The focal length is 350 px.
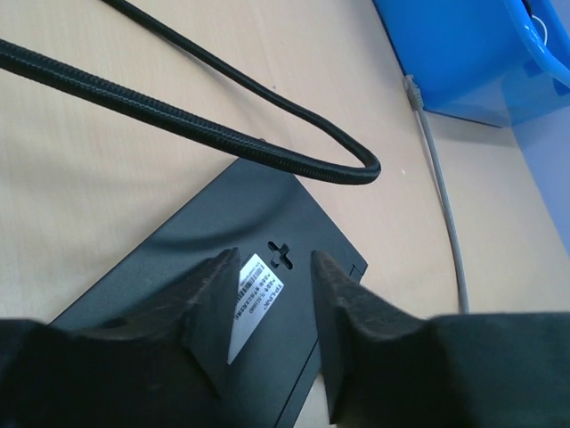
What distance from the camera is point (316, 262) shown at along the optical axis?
12.5 centimetres

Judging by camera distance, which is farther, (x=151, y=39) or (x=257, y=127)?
(x=257, y=127)

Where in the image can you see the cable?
(179,117)

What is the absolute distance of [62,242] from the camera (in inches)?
5.40

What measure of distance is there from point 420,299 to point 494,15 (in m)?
0.27

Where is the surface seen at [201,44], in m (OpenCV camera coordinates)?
(-0.055, -0.111, 0.221)

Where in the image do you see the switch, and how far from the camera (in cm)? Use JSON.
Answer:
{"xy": [277, 209], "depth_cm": 18.2}

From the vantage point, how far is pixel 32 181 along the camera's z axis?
13.8 cm

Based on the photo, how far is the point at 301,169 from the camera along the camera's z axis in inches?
4.35

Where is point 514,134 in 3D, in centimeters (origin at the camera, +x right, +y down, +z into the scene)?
(42.6, -16.0, 64.8)

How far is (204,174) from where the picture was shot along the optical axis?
0.622ft

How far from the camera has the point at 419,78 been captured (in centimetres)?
39.2

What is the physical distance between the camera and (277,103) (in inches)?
8.60

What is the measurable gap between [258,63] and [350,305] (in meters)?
0.21

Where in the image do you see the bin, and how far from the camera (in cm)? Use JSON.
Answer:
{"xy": [463, 53], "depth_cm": 34.7}

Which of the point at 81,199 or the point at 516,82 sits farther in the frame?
the point at 516,82

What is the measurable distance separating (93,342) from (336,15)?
0.39 m

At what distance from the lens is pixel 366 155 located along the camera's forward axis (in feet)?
0.57

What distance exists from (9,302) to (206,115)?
13.2 centimetres
